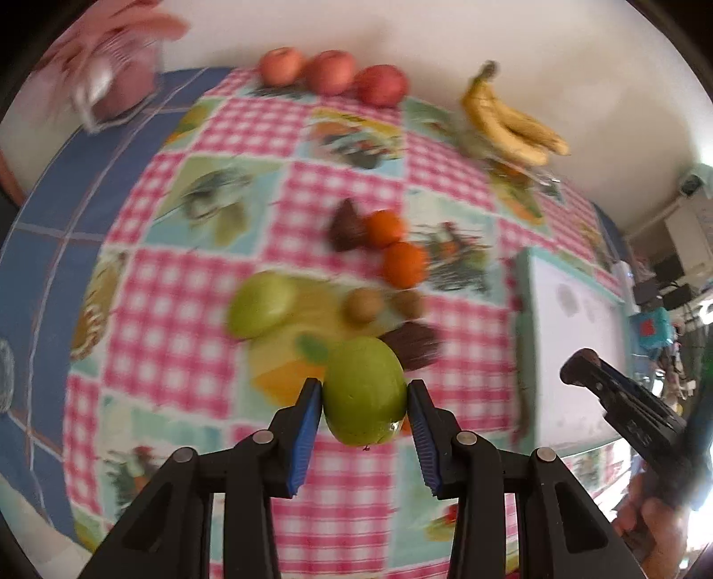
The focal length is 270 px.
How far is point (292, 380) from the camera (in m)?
0.185
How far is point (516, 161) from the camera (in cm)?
29.1
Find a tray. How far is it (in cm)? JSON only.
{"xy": [561, 338], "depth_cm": 26.7}
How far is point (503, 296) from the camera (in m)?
0.261
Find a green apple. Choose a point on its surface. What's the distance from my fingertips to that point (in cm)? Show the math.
Where the fingertips would meet: at (360, 384), depth ≈ 13.1 cm
Green apple: at (364, 392), depth ≈ 10.1 cm
Ahead = object depth − fingertip depth = 10.1 − 13.1 = -3.0 cm
Right of the fingertips ≈ 0.2 cm
Down from the fingertips ≈ -0.5 cm
Straight-line distance = √(ahead² + right² + down²) = √((-3.0)² + 0.2² + (-0.5)²) = 3.0 cm
